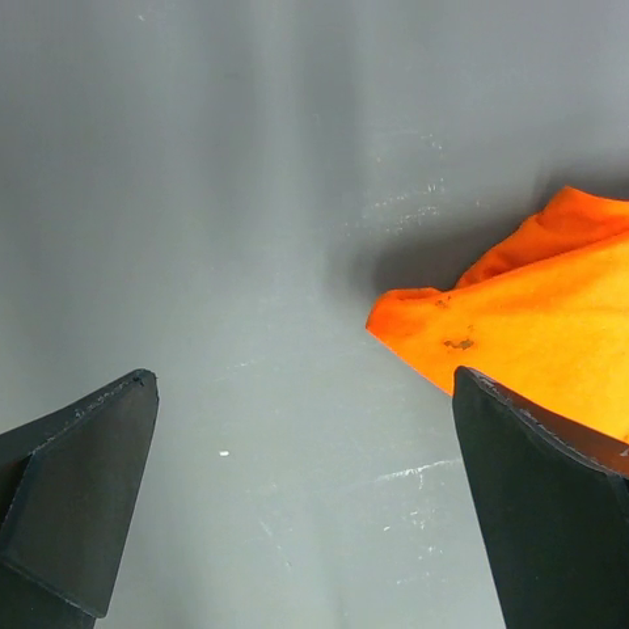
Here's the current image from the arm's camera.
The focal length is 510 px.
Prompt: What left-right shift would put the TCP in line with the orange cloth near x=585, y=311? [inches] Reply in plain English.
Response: The side-to-side move that centers the gripper on the orange cloth near x=585, y=311 is 4.8 inches to the right.

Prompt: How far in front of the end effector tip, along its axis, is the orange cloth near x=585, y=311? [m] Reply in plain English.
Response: The remaining forward travel before the fingers are even with the orange cloth near x=585, y=311 is 0.062 meters.

